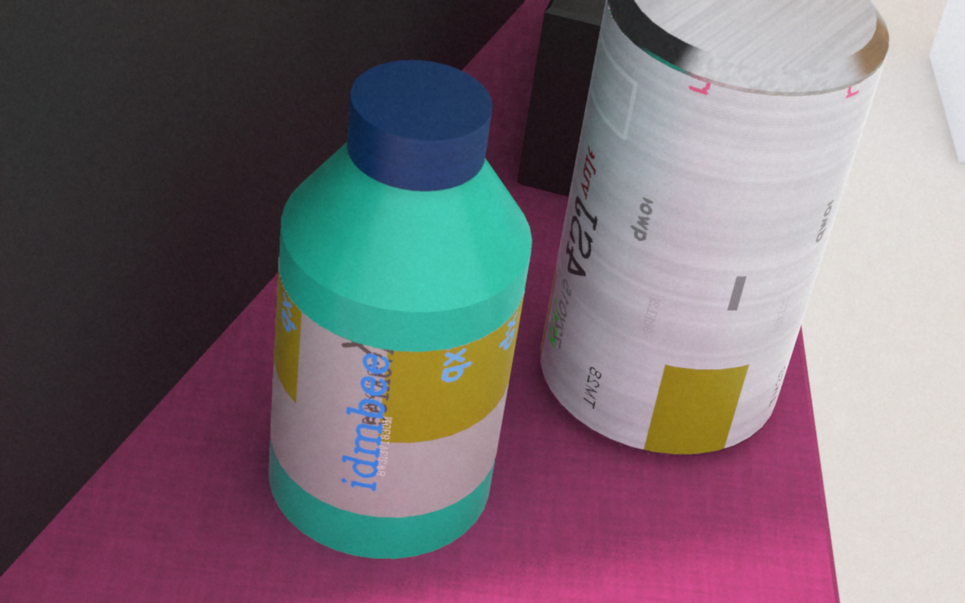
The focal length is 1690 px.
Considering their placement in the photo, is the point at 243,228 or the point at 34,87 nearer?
the point at 34,87

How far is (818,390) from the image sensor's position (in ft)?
5.814

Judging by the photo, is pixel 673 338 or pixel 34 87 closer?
pixel 34 87

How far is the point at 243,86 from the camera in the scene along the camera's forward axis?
418 mm

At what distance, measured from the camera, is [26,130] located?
332mm

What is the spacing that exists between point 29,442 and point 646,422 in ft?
0.504

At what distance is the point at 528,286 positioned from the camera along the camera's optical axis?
49.2 centimetres

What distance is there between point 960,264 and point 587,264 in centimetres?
164.0

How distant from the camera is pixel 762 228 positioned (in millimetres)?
392

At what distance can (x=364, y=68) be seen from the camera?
490mm

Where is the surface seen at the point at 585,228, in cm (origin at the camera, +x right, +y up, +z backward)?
(2.5, 1.8, -41.5)

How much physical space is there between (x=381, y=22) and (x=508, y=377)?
0.140 m

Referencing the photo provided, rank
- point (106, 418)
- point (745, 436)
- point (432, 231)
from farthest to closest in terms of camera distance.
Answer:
1. point (745, 436)
2. point (106, 418)
3. point (432, 231)

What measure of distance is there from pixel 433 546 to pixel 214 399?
75 mm

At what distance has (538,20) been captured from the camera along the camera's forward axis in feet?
1.991

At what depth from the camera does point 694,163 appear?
0.381m

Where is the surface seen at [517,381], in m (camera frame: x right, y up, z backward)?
(0.010, -0.022, -0.461)
